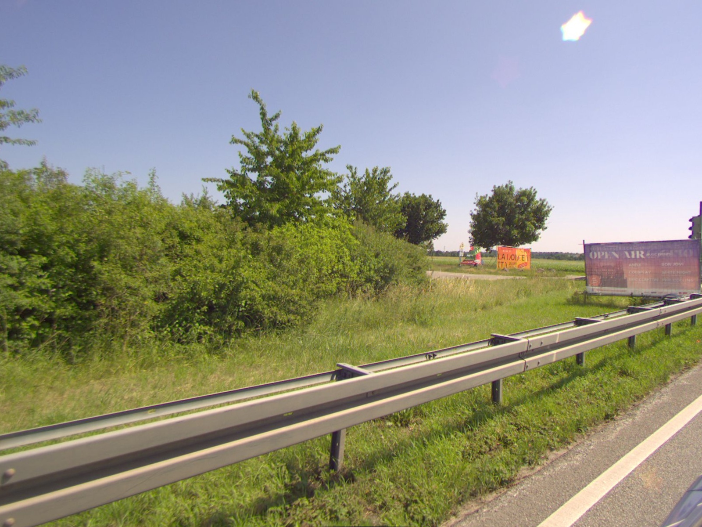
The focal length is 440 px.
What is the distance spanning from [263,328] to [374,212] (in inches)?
577

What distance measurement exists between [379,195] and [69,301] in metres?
17.7

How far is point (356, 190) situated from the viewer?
847 inches

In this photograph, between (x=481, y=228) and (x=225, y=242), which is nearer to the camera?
(x=225, y=242)

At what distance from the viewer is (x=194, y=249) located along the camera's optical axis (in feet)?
27.3

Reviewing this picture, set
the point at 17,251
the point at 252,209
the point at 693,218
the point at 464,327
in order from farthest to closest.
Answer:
the point at 693,218, the point at 252,209, the point at 464,327, the point at 17,251

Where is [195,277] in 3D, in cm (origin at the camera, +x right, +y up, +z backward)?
(-246, -21, -699)

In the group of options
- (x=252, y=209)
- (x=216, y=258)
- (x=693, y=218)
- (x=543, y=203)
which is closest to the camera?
(x=216, y=258)

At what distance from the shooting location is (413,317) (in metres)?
11.2

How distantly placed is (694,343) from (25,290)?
1038 centimetres

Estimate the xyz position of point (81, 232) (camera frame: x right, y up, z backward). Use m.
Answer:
(-4.33, 0.49, -7.16)

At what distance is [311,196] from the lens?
13648mm

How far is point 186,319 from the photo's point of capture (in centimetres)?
718

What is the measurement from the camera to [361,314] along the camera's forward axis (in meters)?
9.32

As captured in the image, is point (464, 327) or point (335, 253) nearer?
point (464, 327)

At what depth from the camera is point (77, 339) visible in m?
6.53

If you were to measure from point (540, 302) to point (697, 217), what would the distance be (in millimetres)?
9802

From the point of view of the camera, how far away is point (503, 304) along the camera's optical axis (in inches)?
604

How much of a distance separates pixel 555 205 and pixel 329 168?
50.7 metres

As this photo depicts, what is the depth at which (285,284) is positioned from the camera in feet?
27.7

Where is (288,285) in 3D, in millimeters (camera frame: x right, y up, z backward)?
(-1201, -406, -8430)

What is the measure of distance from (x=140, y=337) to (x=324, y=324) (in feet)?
11.0

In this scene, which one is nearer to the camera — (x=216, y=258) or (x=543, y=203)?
(x=216, y=258)
